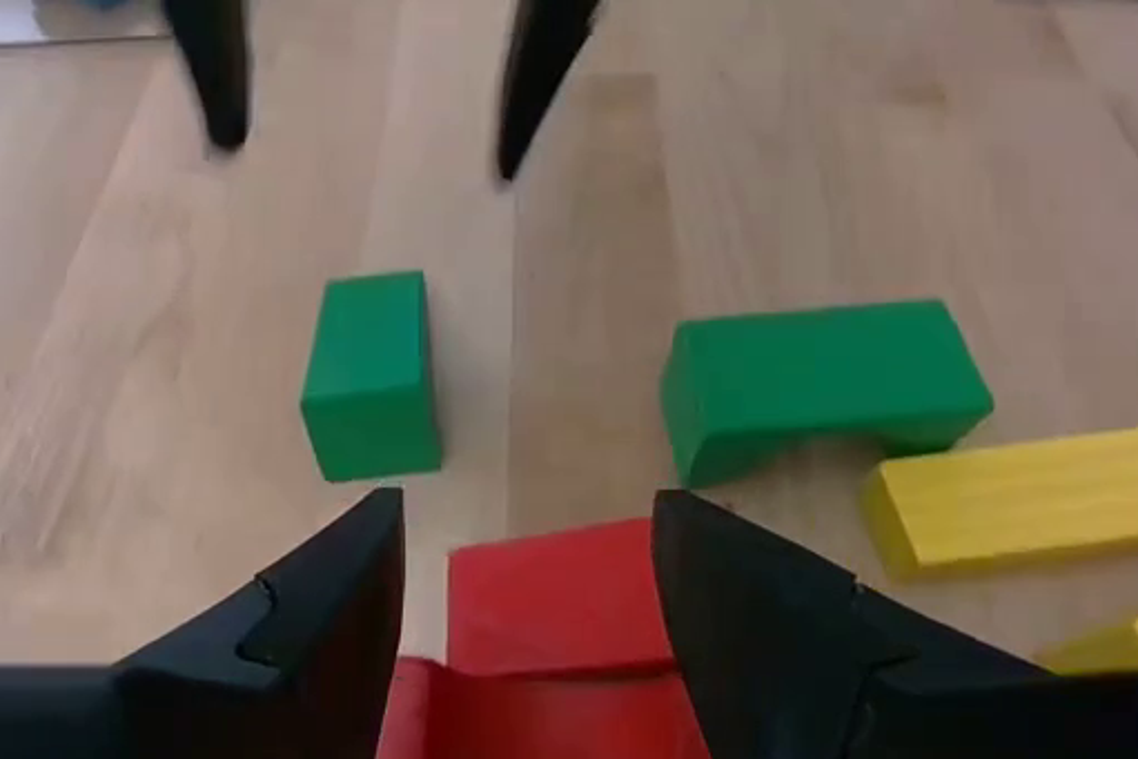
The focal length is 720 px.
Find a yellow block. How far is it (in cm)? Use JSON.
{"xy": [1025, 495], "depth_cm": 15.2}
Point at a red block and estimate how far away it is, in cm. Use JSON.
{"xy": [560, 602], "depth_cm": 15.0}
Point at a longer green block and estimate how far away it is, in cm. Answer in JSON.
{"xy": [825, 388], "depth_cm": 15.3}
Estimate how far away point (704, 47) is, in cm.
25.7
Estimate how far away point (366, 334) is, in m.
0.183
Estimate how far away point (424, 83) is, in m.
0.259
